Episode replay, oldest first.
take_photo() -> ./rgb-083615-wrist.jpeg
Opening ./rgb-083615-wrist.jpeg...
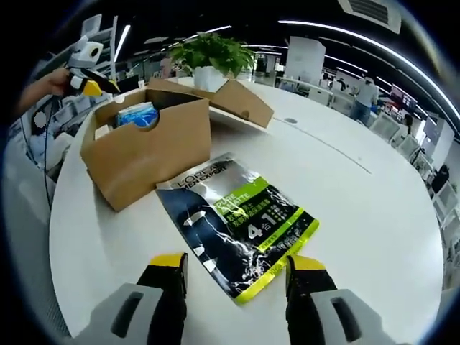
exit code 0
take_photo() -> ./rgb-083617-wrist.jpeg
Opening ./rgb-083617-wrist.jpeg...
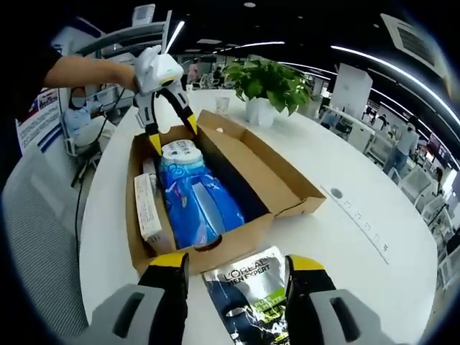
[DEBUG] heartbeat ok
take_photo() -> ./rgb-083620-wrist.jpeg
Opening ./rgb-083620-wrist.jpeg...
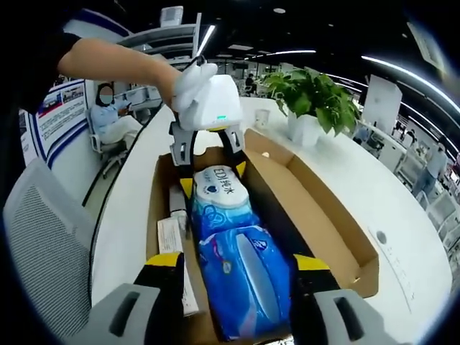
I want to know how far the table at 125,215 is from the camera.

239mm, roughly.

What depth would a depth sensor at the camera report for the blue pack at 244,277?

132mm.

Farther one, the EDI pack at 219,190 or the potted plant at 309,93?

The potted plant is the farther one.

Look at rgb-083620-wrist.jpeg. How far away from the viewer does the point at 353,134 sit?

Roughly 2712mm.

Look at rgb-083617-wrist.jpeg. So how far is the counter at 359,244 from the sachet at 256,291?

Somewhere around 247mm.

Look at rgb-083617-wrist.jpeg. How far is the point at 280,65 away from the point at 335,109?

Just about 3234mm.

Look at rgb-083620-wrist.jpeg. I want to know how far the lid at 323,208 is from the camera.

265mm from the camera.

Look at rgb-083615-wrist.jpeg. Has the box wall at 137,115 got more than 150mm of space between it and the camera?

yes

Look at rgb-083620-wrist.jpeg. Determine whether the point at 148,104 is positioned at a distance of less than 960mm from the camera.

no

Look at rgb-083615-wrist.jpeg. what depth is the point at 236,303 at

I'd estimate 94mm.

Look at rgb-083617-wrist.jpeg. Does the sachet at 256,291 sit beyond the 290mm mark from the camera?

no

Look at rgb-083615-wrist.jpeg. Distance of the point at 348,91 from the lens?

Looks like 3197mm.

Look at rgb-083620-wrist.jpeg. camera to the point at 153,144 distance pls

I'd say 475mm.

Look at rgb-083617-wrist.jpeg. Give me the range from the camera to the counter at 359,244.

Looks like 228mm.

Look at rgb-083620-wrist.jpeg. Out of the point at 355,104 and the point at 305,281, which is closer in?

The point at 305,281 is nearer.

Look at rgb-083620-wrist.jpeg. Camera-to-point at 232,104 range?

Around 144mm.

